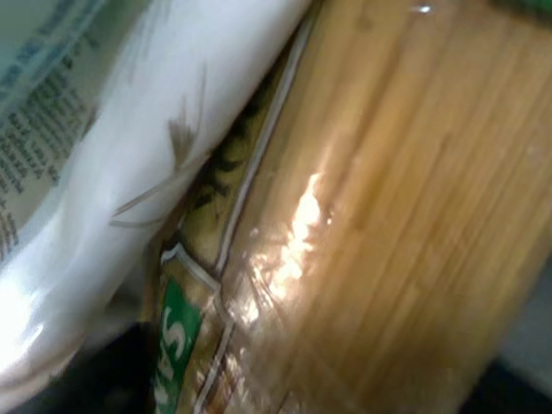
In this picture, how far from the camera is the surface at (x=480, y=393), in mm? About 59 mm.
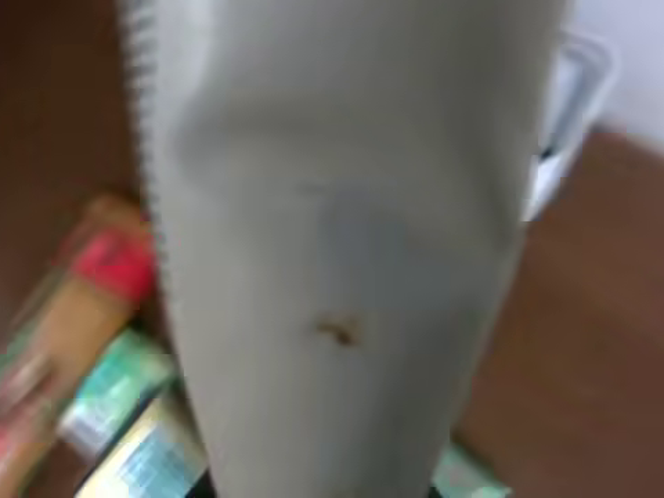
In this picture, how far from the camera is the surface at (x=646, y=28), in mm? About 329 mm.
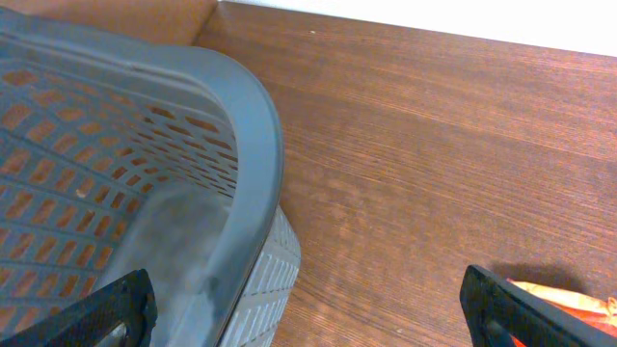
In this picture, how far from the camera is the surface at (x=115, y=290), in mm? About 80 mm.
